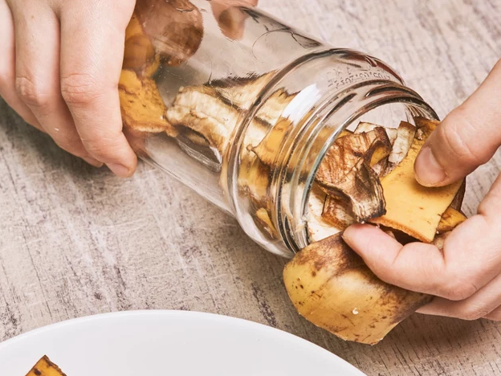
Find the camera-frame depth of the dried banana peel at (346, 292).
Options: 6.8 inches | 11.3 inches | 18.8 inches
18.8 inches
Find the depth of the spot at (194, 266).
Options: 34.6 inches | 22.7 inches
22.7 inches
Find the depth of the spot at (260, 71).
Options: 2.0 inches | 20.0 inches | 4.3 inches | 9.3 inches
20.0 inches
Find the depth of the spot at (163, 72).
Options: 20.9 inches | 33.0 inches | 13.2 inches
20.9 inches
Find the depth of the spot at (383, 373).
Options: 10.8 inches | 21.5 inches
21.5 inches
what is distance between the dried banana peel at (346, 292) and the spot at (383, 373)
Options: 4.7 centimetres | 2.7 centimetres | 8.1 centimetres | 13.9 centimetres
8.1 centimetres
